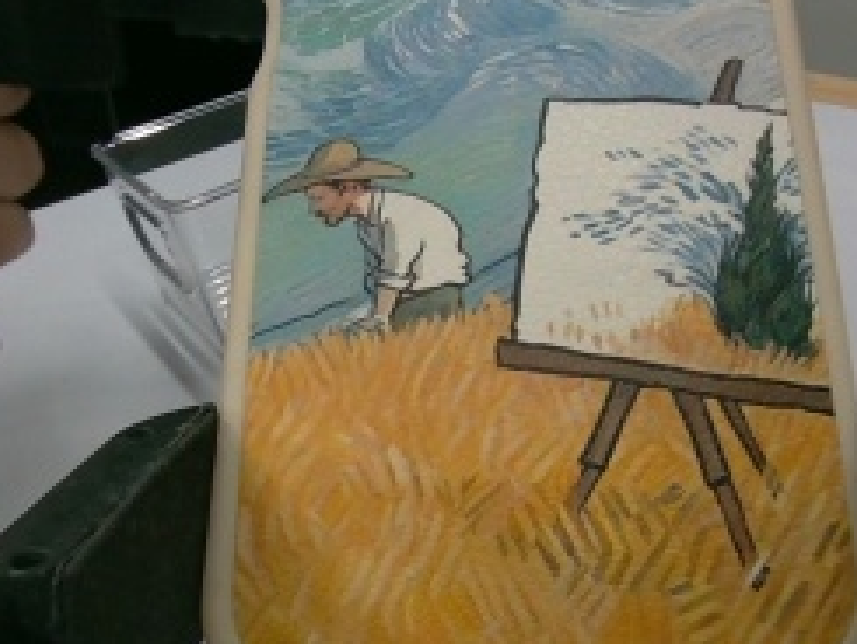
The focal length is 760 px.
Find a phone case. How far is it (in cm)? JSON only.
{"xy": [543, 523], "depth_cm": 8.2}
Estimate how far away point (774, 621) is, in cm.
8.0
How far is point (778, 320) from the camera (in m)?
0.087
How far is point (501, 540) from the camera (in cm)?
8.2
